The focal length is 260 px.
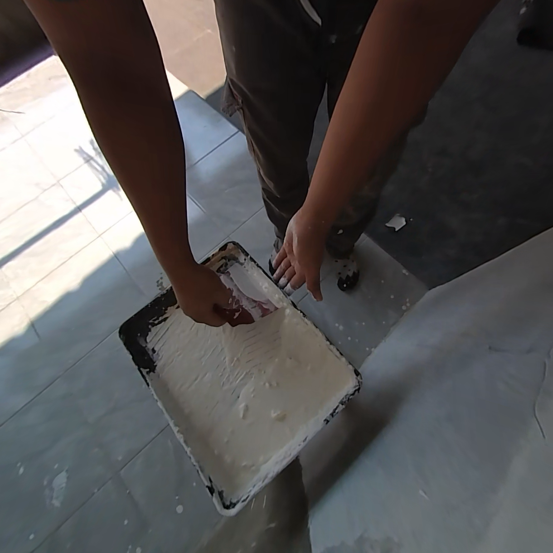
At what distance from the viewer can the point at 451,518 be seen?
0.206 m

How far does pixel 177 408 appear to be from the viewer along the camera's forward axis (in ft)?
1.481

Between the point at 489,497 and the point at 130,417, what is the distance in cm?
99.1

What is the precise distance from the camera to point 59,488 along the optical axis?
0.818 m

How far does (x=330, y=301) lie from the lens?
0.974 m

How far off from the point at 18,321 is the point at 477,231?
1870 millimetres

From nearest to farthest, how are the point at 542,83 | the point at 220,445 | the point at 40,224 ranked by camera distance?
the point at 220,445
the point at 40,224
the point at 542,83

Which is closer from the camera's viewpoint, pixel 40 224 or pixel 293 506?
pixel 293 506

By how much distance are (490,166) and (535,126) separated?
1.037ft

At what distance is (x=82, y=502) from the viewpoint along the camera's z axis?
0.806 m

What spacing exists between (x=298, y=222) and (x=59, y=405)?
3.508ft

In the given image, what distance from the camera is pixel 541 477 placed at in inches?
6.95

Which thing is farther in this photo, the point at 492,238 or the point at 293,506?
the point at 492,238

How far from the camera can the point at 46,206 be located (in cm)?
115.5

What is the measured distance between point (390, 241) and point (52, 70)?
198.3 centimetres

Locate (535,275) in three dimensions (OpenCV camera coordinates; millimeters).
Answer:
(403, -1, 409)

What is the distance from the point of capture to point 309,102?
525 mm

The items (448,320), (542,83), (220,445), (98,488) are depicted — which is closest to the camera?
(220,445)

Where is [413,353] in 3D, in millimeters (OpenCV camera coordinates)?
(302, 170, 580)

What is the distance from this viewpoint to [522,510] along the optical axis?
0.170 meters

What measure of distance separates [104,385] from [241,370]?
73.0cm

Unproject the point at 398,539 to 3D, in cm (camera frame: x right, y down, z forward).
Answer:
(10.6, 22.9, 22.9)

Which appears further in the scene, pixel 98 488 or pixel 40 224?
pixel 40 224
